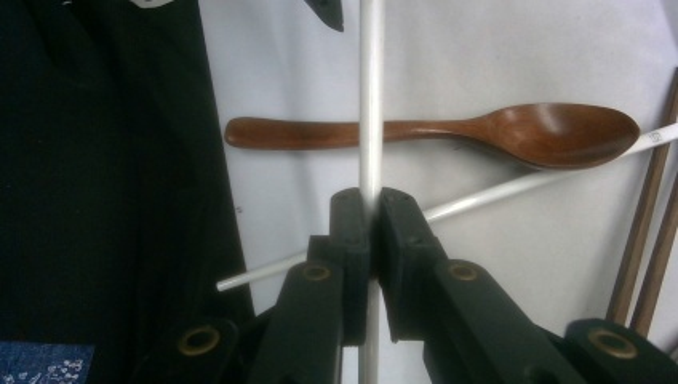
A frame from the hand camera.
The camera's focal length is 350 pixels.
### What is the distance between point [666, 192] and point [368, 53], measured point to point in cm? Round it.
18

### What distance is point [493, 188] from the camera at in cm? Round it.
17

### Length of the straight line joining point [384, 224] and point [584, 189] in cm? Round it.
14

